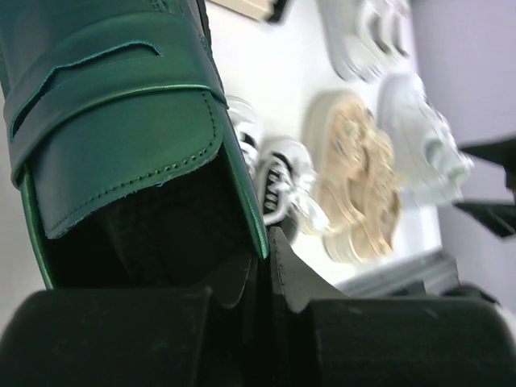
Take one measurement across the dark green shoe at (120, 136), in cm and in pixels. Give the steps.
Actual size: about 7.4 cm
Edge pixels: (11, 166), (225, 108)
Size in the image = sqrt((225 - 11)^2 + (166 - 108)^2) = 222 px
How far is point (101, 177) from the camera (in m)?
0.092
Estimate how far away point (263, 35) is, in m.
0.461
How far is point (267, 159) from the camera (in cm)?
37.5
